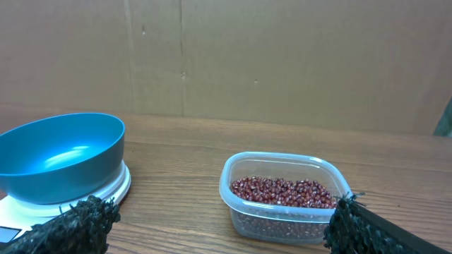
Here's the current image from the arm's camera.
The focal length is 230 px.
Tell me whether the jaws would still fall short of the empty blue bowl at pixel <59, 156> once pushed 0.1 metres along their axis. Return a boolean. Answer: True
The white scale at pixel <106, 190>: still ahead of the fingertips after they advance 0.086 metres in the direction they face? Return a boolean. Answer: True
lateral delta fingertips to the empty blue bowl at pixel <59, 156>
Report lengths in m. Round it. Answer: 0.27 metres left.
The white scale at pixel <106, 190> sideways from the fingers: how far? Report lengths in m. Round it. Answer: 0.16 metres left.
